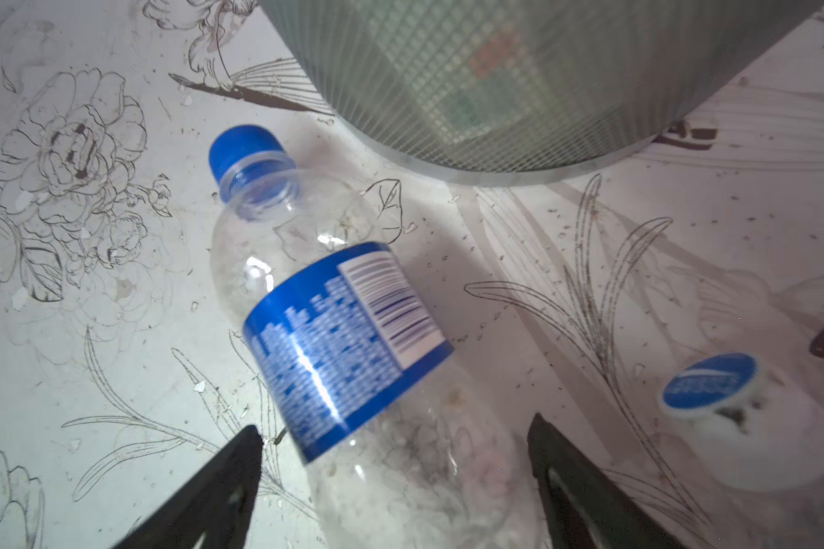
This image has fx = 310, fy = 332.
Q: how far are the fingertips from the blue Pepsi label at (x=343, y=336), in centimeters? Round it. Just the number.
4
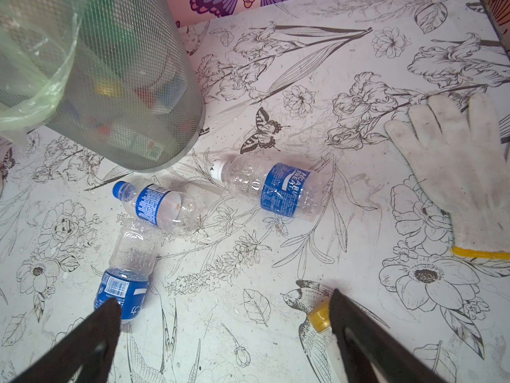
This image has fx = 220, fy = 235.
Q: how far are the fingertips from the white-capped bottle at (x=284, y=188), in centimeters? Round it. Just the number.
20
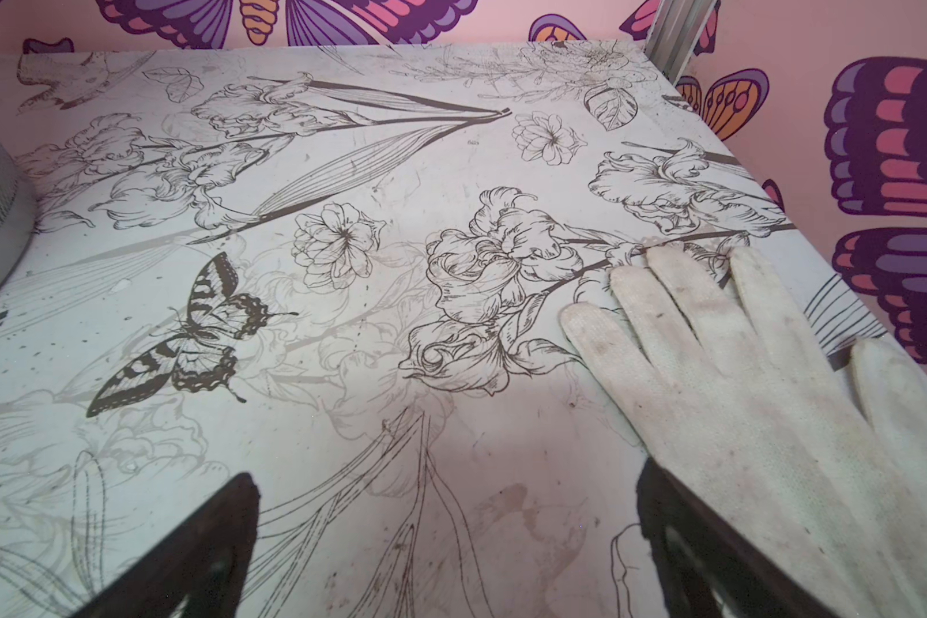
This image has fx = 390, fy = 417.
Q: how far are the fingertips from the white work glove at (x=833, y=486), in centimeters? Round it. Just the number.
17
